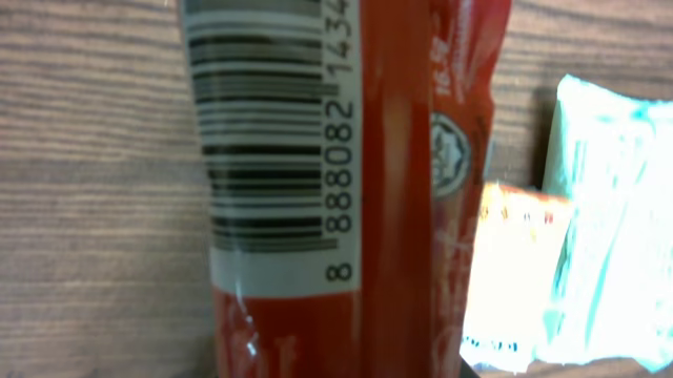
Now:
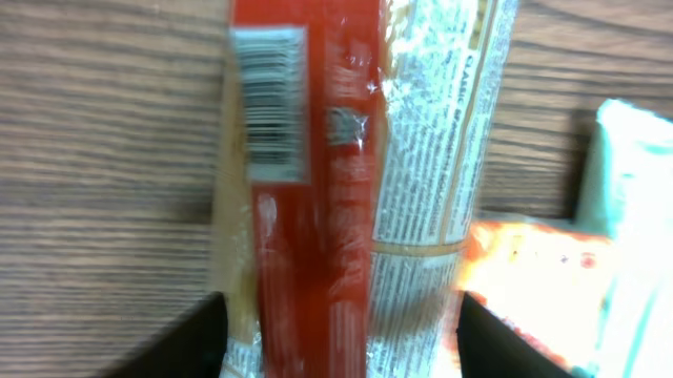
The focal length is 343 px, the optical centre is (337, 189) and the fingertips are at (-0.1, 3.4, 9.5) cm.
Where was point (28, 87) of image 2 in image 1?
[53, 76]
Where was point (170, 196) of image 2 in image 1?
[180, 172]
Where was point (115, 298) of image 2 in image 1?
[131, 266]
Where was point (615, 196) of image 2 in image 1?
[571, 163]
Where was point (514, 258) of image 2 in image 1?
[486, 217]
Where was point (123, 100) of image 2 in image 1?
[139, 85]
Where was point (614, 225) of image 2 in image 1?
[571, 187]
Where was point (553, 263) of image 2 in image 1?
[519, 220]
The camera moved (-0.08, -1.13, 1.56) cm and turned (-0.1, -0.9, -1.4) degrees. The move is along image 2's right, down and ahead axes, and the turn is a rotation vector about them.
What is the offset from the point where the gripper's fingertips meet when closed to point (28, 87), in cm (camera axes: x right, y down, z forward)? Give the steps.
Same point in image 1: (53, 76)
Lens distortion: small
Corrected for the turn = (53, 76) rotated by (0.1, 0.9, 1.4) degrees = (65, 70)
Disparity in x = 65 - 28 = 37 px
Pixels from centre = 65 - 337 = -272 px
Depth = (focal length * move right - pixels from centre * move ahead) / disparity = (343 * (-0.08) - (-272) * 1.56) / 37 = (-27.44 - (-424.32)) / 37 = 396.88 / 37 = 10.7 cm
Right of the camera ≈ -9.8 cm
Down from the camera ≈ -3.2 cm
Offset = (right, down, depth) - fingertips = (-9.8, -3.2, 10.7) - (-0.1, 3.4, 9.5) = (-9.7, -6.6, 1.2) cm
Would closing now pinch that exact spot? no
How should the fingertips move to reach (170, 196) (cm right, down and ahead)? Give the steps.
Same point in image 1: (180, 172)
Lens distortion: small
Corrected for the turn = (180, 172) rotated by (0.1, 0.9, 1.4) degrees = (187, 168)
Disparity in y = 168 - 196 = -28 px
Pixels from centre = 168 - 189 = -21 px
Depth = (focal length * move down - pixels from centre * move ahead) / disparity = (343 * (-1.13) - (-21) * 1.56) / (-28) = (-387.59 - (-32.76)) / (-28) = -354.83 / (-28) = 12.7 cm
Right of the camera = (x - centre x) * depth / focal length = (170 - 337) * 12.7 / 343 = -6.2 cm
Down from the camera = (y - centre y) * depth / focal length = (196 - 189) * 12.7 / 343 = 0.3 cm
Offset = (right, down, depth) - fingertips = (-6.2, 0.3, 12.7) - (-0.1, 3.4, 9.5) = (-6.1, -3.1, 3.2) cm
Would closing now pinch that exact spot? no
